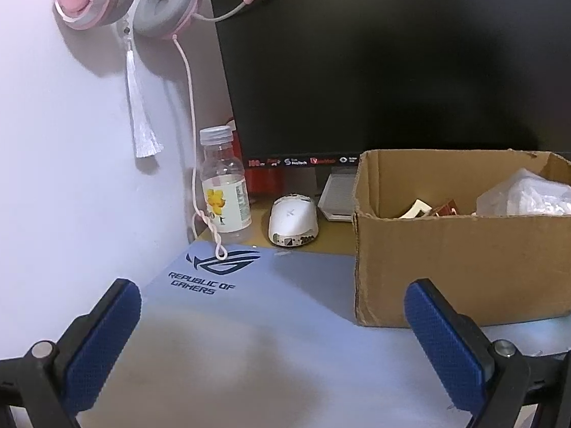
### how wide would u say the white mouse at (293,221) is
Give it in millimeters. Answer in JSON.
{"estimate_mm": 59}

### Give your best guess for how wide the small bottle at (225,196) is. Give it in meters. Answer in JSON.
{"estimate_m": 0.053}

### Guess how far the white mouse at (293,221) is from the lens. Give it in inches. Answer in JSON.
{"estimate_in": 14.9}

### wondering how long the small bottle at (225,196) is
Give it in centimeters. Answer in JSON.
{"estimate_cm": 14.7}

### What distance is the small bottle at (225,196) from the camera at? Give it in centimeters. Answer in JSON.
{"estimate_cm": 37.7}

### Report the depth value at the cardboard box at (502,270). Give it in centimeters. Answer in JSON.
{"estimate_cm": 17.0}

